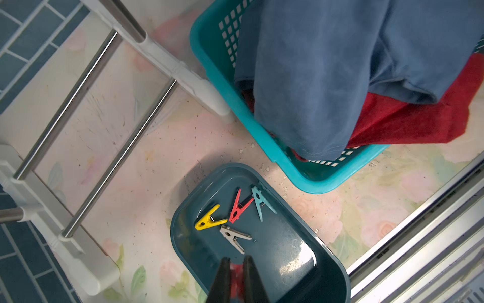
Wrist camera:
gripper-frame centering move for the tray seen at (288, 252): 8.6 cm right and 16.3 cm down
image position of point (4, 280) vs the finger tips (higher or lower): lower
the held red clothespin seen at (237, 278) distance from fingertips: 1.3 cm
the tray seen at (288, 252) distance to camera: 28.1 cm
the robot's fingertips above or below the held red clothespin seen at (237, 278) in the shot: above
